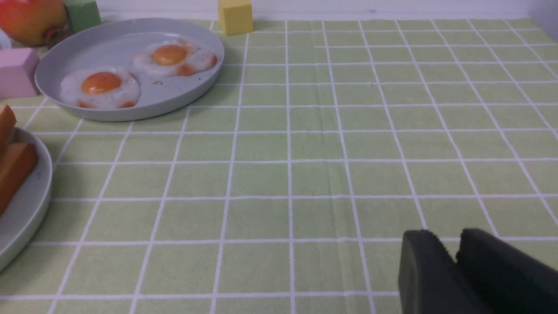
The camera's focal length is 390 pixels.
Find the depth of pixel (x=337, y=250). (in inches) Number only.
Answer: 10.5
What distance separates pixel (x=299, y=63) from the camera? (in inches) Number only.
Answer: 17.5
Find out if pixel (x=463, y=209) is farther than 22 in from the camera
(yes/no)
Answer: no
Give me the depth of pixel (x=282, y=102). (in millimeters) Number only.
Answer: 391
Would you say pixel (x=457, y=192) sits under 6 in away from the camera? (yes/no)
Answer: no
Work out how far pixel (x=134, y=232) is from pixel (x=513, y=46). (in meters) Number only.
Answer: 0.469
